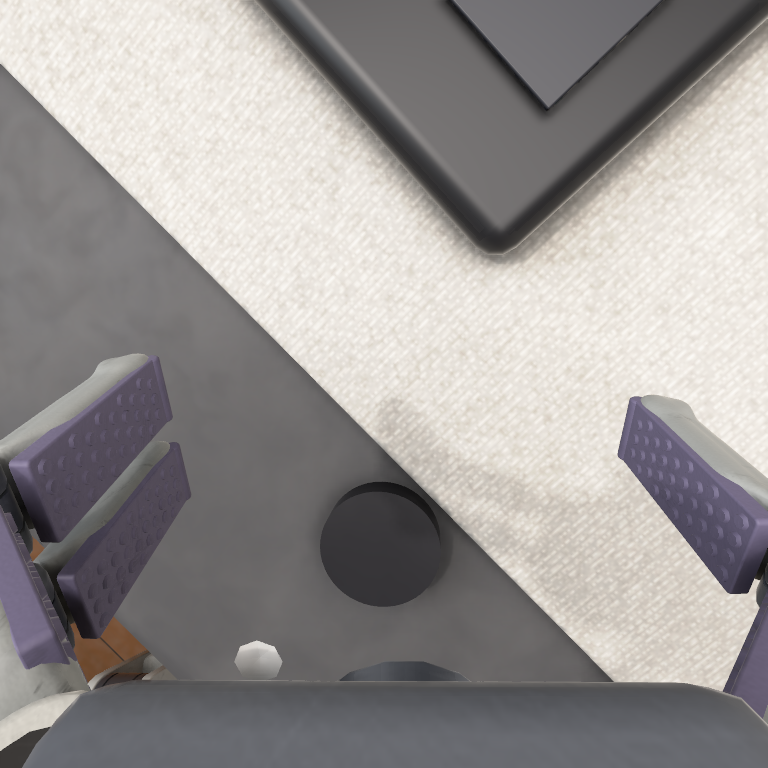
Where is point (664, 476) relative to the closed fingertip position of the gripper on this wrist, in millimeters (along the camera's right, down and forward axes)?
(61, 10, -21)

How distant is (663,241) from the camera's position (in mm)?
213

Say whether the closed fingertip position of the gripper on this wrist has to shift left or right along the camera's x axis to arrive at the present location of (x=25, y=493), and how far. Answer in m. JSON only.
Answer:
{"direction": "left", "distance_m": 0.065}

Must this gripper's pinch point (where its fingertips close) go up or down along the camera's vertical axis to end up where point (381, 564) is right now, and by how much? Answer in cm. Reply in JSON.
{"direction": "down", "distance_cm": 7.8}

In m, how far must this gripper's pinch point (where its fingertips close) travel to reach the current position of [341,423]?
0.120

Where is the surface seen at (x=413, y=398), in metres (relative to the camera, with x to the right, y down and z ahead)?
(0.014, 0.007, 0.234)

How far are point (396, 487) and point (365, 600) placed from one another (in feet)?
0.193

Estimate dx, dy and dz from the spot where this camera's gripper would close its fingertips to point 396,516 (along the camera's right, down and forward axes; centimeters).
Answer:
(0.2, 5.3, 10.5)

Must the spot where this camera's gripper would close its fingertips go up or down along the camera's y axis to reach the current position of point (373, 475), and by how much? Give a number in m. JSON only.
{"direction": "down", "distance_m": 0.036}

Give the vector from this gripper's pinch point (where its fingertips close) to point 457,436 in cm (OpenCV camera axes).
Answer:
(3.2, 1.4, 10.2)

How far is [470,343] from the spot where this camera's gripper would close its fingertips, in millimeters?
107

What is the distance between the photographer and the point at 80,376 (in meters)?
0.262

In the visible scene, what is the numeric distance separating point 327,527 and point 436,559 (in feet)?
0.183

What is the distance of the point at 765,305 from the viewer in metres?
0.212

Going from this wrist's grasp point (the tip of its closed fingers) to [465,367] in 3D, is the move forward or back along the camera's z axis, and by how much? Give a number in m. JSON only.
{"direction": "forward", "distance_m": 0.097}

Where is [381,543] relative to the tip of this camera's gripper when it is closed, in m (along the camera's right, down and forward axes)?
(-0.005, 0.067, 0.108)

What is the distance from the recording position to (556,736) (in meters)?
0.019

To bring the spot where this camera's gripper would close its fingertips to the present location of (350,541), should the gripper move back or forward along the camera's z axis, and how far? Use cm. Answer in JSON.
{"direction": "forward", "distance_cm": 10.9}

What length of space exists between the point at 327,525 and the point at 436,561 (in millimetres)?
56

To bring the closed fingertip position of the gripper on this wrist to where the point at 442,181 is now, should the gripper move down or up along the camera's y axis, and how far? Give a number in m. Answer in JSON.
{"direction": "up", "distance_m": 0.094}
